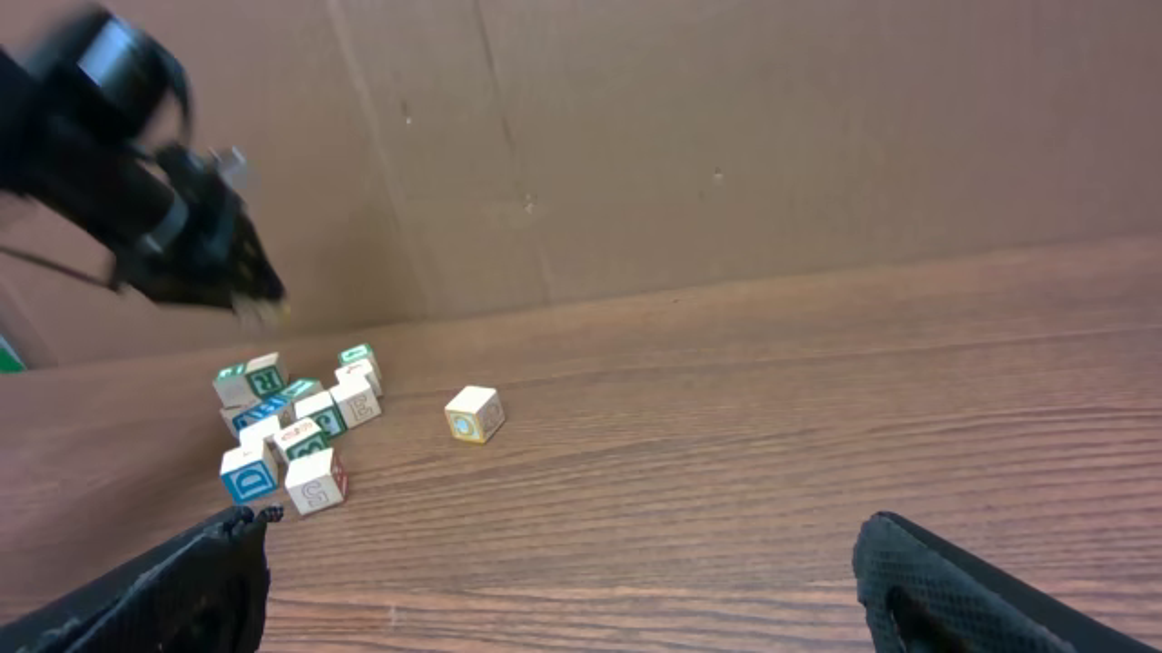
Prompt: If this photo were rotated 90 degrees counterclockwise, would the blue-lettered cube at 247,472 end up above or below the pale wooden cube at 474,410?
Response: Below

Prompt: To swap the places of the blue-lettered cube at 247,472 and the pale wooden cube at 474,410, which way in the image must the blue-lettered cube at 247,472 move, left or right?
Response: Right

